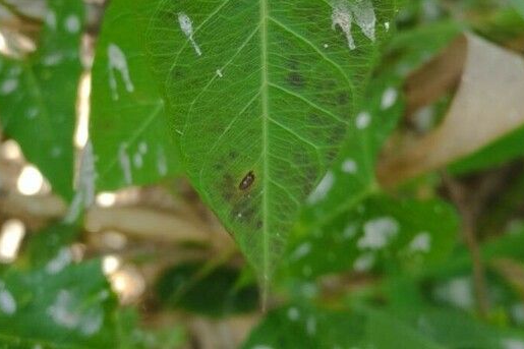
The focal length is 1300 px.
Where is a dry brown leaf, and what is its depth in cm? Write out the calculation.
Pixel: (469, 109)
Edge pixels: (392, 184), (518, 56)
Span in the image = √((518 − 392)² + (184 − 56)²) = 180 px
Actual span ≈ 4.4 cm
Distance = focal length × actual span ÷ span in the image = 1300 × 4.4 ÷ 180 = 31.8 cm
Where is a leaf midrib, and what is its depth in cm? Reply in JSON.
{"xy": [264, 92], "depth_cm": 23.7}
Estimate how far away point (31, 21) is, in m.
0.332
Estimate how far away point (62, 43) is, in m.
0.312
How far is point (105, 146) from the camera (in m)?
0.276
